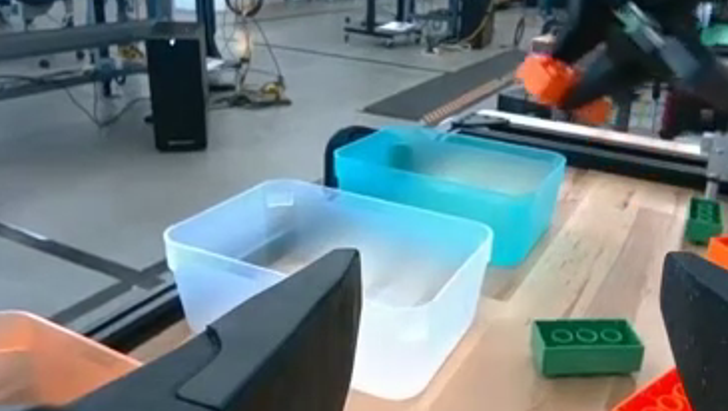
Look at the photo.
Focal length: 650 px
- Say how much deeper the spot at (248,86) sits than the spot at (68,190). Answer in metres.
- 1.27 meters
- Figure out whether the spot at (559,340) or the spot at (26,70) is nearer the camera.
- the spot at (559,340)
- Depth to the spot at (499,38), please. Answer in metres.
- 4.82 meters
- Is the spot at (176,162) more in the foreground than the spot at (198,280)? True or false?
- false
